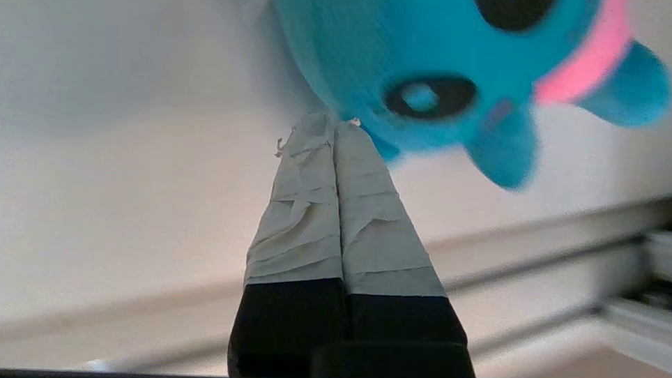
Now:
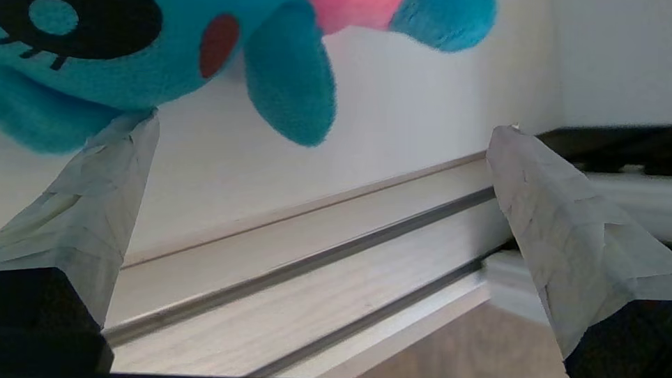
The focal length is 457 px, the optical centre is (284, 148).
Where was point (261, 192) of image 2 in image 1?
[446, 220]
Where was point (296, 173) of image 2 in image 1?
[472, 207]
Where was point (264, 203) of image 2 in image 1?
[447, 229]
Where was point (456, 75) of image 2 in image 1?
[603, 138]
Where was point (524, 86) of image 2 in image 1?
[660, 153]
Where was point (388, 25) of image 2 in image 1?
[577, 102]
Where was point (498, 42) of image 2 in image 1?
hidden
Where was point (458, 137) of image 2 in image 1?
[598, 193]
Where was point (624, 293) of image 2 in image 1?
on the gripper
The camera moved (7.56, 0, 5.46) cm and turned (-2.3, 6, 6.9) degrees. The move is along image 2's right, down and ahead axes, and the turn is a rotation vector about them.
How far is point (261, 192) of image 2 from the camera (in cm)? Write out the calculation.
Match in image 1: (446, 220)
Lens distortion: small
With the camera's turn undone = (446, 220) rotated by (2.3, -6, -6.9) degrees = (399, 183)
Parallax in x = 399 - 261 = 138 px
Pixels from centre = 399 - 284 = 115 px
Depth = (focal length × move right - pixels from centre × move ahead) / parallax = (457 × 7.56 - 115 × 5.46) / 138 = (3454.92 - 627.9) / 138 = 2827.02 / 138 = 20.5 cm
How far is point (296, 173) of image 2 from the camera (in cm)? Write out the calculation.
Match in image 1: (472, 207)
Lens distortion: small
With the camera's turn undone = (472, 207) rotated by (2.3, -6, -6.9) degrees = (422, 167)
Parallax in x = 422 - 296 = 126 px
Pixels from centre = 422 - 284 = 138 px
Depth = (focal length × move right - pixels from centre × move ahead) / parallax = (457 × 7.56 - 138 × 5.46) / 126 = (3454.92 - 753.48) / 126 = 2701.44 / 126 = 21.4 cm
